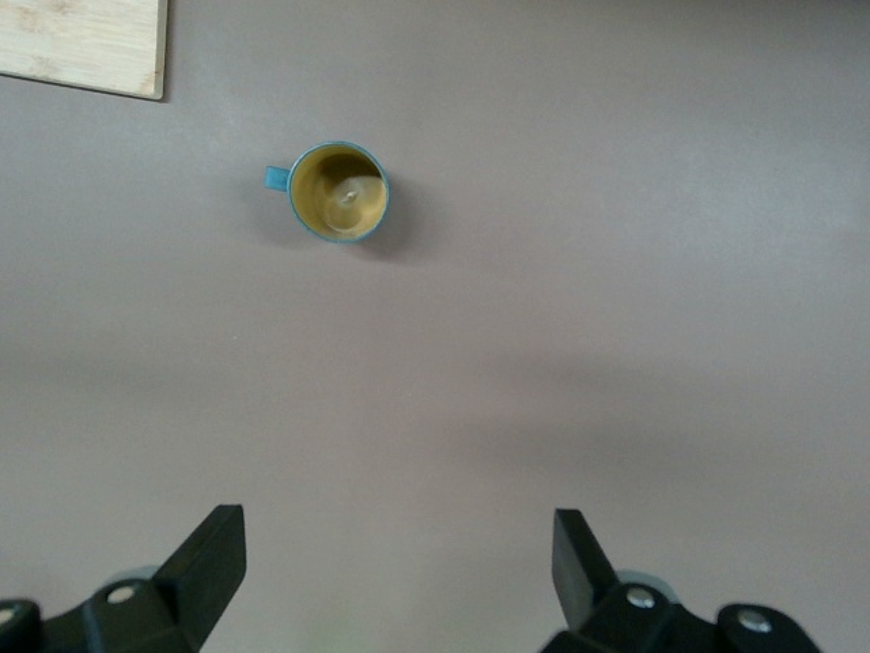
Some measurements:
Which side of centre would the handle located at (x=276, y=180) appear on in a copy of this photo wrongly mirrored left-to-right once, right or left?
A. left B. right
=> B. right
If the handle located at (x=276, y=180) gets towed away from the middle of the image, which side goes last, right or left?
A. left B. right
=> B. right
